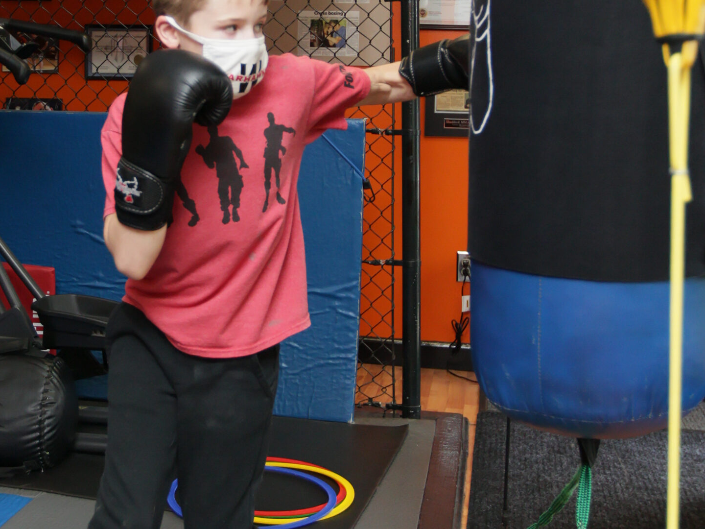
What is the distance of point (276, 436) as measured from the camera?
216 cm

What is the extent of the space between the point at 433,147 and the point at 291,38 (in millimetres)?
852

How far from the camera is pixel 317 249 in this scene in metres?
2.31

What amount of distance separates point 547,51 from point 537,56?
0.02 m

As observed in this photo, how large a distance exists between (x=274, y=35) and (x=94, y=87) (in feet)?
3.77

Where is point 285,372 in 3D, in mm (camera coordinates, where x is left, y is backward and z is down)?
(233, -2333, 374)

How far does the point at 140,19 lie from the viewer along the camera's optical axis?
3.54 m

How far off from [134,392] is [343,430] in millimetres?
1213

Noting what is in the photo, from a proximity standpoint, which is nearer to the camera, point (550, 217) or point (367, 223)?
point (550, 217)

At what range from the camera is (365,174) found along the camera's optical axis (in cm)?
319

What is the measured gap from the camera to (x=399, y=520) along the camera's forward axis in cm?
170

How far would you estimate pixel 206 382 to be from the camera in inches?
43.4

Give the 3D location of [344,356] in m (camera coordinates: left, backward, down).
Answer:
(0.03, -2.30, 0.31)

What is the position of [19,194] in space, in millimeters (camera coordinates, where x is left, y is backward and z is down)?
(1233, -2478, -258)

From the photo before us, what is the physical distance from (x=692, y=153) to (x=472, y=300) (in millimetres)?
417

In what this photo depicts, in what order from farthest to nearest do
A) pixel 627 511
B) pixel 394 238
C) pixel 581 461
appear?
pixel 394 238
pixel 627 511
pixel 581 461

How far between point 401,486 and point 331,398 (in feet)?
1.64

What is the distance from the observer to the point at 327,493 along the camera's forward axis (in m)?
1.81

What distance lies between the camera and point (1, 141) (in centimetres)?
247

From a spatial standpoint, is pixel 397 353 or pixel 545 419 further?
pixel 397 353

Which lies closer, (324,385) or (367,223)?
(324,385)

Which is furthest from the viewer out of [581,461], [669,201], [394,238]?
[394,238]

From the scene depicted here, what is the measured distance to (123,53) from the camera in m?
3.59
